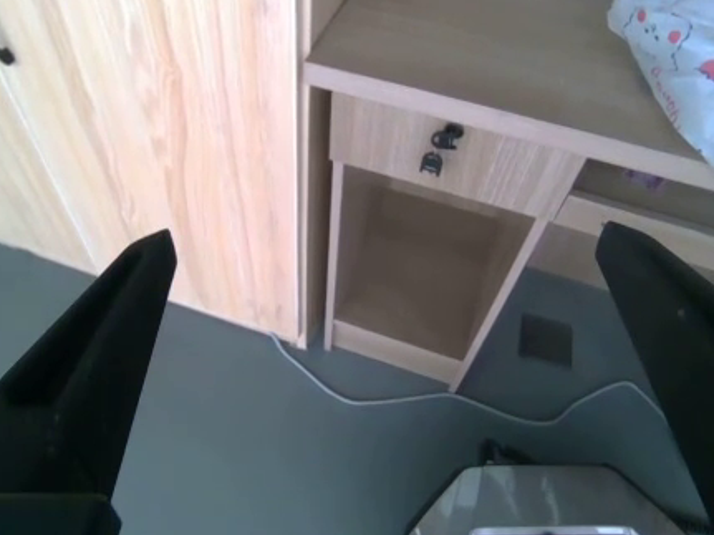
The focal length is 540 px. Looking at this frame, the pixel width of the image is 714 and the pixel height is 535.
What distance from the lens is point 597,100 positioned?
0.584 meters

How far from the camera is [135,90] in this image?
0.667m

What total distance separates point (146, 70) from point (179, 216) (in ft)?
0.835

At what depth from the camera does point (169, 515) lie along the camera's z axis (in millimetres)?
914

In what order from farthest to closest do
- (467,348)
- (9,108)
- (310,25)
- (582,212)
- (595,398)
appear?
(595,398), (467,348), (9,108), (582,212), (310,25)

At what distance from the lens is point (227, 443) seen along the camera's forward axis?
0.997 meters

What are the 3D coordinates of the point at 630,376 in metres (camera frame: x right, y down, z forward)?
(0.562, 0.227, 1.149)

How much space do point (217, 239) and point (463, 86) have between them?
460mm

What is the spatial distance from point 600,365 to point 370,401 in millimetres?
494

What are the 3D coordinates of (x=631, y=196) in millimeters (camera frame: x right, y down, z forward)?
(312, -81, 634)

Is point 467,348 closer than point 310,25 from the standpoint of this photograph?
No

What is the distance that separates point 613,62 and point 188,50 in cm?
48.1

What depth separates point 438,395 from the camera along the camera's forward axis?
1.091 metres

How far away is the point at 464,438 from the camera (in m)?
1.042

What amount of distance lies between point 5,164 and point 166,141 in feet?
1.190

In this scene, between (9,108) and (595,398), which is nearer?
(9,108)

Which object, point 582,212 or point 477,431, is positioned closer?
point 582,212

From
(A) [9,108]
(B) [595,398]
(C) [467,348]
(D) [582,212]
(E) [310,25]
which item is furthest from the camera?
(B) [595,398]

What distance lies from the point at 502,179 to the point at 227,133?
13.43 inches

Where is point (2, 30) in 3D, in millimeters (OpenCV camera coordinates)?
(-444, -297, 656)

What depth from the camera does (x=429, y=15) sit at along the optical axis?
25.75 inches

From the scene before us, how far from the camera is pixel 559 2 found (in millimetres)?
705

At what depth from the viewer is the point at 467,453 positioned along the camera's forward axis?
102.6 cm
